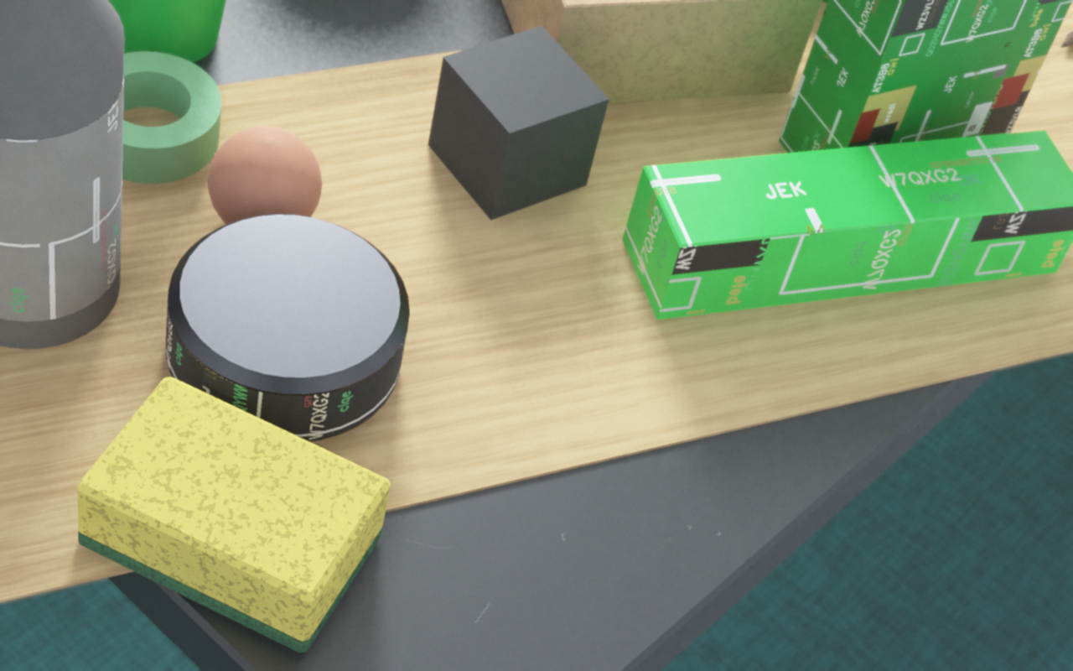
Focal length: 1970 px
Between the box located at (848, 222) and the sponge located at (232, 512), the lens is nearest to the sponge.
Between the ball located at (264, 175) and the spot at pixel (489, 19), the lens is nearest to the ball located at (264, 175).
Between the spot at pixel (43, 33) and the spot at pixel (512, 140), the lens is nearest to the spot at pixel (43, 33).
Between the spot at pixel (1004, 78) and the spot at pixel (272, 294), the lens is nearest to the spot at pixel (272, 294).
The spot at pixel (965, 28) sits 773 millimetres from the camera.
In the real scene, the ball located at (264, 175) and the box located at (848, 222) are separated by 222 millimetres, point to point.
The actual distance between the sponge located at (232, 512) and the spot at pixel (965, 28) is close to 350 millimetres.
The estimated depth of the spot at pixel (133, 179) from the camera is 761 millimetres.
